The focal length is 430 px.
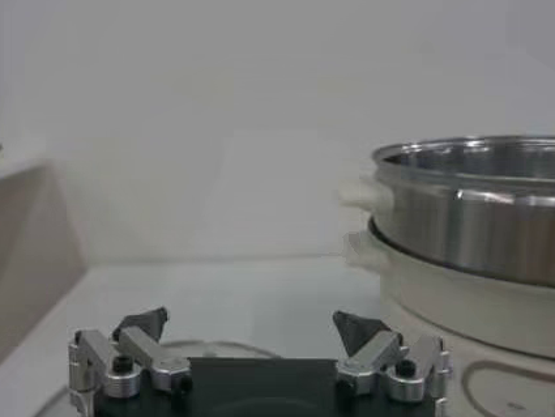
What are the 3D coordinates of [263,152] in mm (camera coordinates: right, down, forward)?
(-26, -94, 725)

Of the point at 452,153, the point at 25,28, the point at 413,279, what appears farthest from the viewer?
the point at 25,28

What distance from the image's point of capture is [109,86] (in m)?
0.687

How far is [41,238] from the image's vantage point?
747 millimetres

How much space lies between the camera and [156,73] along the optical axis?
686 millimetres

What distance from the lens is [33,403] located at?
422 millimetres

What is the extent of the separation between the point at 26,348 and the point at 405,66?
68.3cm

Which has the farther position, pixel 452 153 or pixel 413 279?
pixel 452 153

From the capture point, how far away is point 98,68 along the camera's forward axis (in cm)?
67.9

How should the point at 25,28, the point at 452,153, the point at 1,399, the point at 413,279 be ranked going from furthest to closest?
the point at 25,28 > the point at 452,153 > the point at 1,399 > the point at 413,279

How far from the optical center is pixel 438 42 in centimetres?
69.6

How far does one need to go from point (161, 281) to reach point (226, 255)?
132 millimetres

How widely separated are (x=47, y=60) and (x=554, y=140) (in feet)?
2.376

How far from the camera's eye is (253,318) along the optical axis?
57.0 cm

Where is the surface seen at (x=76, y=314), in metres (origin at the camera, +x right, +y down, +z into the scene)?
(-0.289, 0.152, 0.589)

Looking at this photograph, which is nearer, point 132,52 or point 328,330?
point 328,330

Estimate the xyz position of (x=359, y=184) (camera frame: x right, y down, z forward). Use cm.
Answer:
(7.8, -2.3, 42.5)

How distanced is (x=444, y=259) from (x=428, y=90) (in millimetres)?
443

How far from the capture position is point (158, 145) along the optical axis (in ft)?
2.346

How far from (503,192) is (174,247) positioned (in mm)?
569

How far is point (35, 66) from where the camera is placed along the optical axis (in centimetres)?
67.4

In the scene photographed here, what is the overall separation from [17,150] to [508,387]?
76.3 centimetres

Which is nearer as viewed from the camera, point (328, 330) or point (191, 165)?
point (328, 330)
